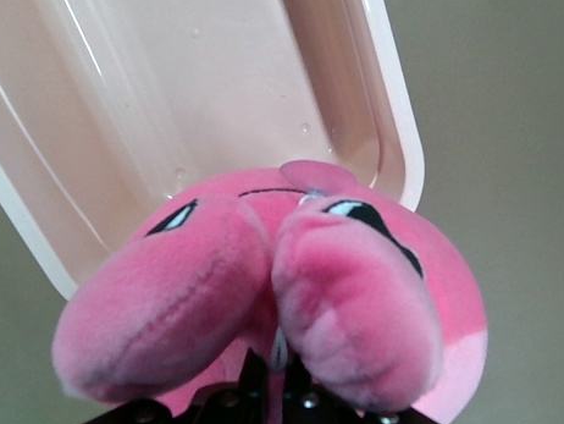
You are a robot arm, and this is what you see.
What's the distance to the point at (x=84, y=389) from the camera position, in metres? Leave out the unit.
0.101
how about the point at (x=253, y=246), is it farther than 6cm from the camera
yep
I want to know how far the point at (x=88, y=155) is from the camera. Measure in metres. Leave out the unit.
0.380
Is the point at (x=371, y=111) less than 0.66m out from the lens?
yep
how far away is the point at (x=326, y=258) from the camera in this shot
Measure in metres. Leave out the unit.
0.108
